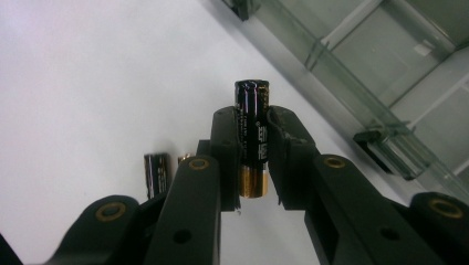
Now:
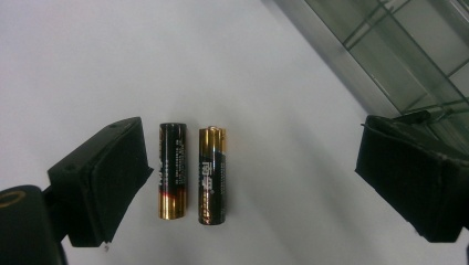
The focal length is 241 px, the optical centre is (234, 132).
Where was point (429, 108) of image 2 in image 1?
[379, 129]
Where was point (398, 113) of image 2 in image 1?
[363, 127]
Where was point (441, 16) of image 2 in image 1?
[402, 27]
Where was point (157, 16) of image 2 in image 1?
[136, 55]
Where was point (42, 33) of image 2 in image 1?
[43, 81]
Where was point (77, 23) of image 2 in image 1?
[70, 69]
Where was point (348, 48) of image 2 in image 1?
[310, 69]
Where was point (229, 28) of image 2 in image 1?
[199, 60]
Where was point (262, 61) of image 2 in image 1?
[231, 88]
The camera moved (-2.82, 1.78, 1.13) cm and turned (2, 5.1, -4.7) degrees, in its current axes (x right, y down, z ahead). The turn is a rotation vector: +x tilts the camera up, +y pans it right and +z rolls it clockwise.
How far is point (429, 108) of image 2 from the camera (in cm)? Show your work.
Match in image 1: (379, 129)
Lens distortion: small
Without the rotation = (379, 129) rotated by (-2, -5.1, 4.7) degrees = (351, 148)
Parallax in x = 351 − 429 = -78 px
Pixels from centre = 351 − 234 = 117 px
Depth = (focal length × move right − pixels from centre × move ahead) ÷ parallax = (241 × (-2.82) − 117 × 1.13) ÷ (-78) = (-679.62 − 132.21) ÷ (-78) = -811.83 ÷ (-78) = 10.4 cm
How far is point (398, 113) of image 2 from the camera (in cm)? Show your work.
Match in image 1: (363, 127)
Lens distortion: small
Without the rotation = (363, 127) rotated by (-2, -5.1, 4.7) degrees = (336, 145)
Parallax in x = 336 − 398 = -62 px
Pixels from centre = 336 − 234 = 102 px
Depth = (focal length × move right − pixels from centre × move ahead) ÷ parallax = (241 × (-2.82) − 102 × 1.13) ÷ (-62) = (-679.62 − 115.26) ÷ (-62) = -794.88 ÷ (-62) = 12.8 cm
